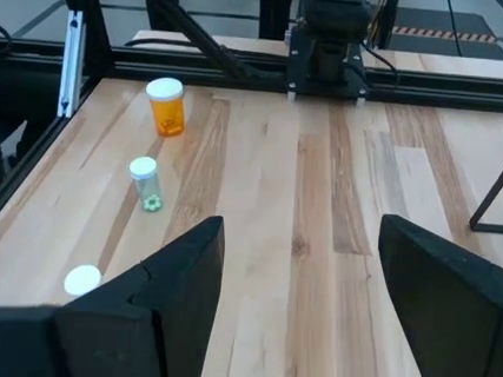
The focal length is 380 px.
> Does the small orange bottle at (164, 90) appear on the right-hand side relative to the gripper?
[a] No [b] Yes
a
> Q: lateral offset of the bluish white-capped bottle at (143, 166) from the end effector's fingertips.
[a] left: 0.139 meters [b] right: 0.139 meters
a
> How far to go forward till I'm level with the bluish white-capped bottle at (143, 166)?
[a] 0.157 meters [b] 0.764 meters [c] 0.266 meters [d] 0.451 meters
c
> how far till the fingertips are even with the small orange bottle at (164, 90)
[a] 0.221 meters [b] 0.392 meters [c] 0.694 meters [d] 1.229 meters
b
